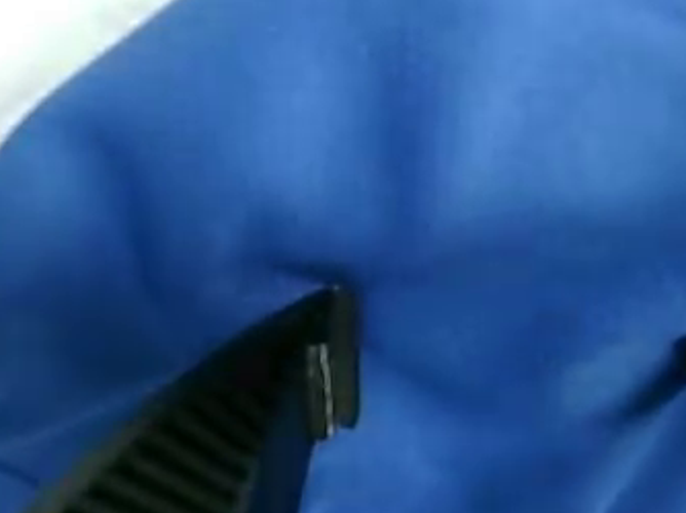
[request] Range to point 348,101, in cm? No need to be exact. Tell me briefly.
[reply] From the viewpoint of this photo, point 348,101 is 10 cm away.
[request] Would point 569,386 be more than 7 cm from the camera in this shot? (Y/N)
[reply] Y.
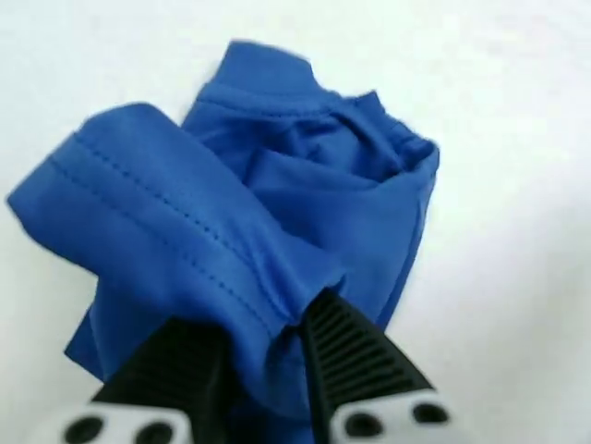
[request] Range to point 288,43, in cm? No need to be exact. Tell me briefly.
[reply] From the viewpoint of this photo, point 288,43 is 15 cm away.
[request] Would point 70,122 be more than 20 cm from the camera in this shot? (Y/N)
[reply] N.
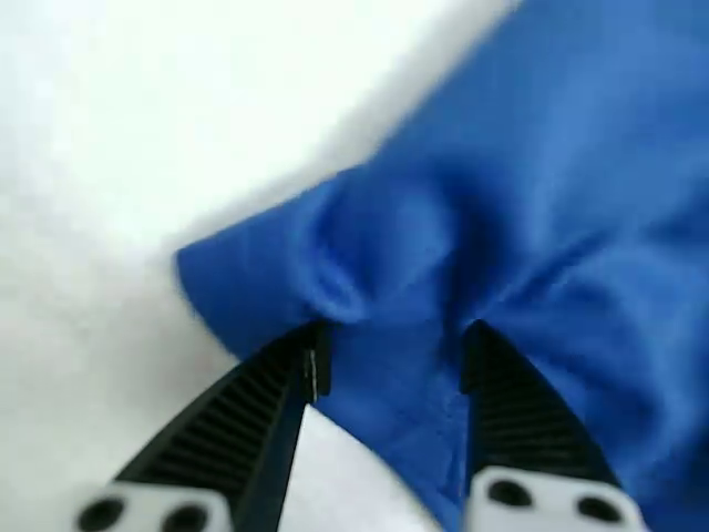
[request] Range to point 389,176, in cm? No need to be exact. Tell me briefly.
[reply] From the viewpoint of this photo, point 389,176 is 11 cm away.
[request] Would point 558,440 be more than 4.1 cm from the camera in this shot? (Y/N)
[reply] Y.
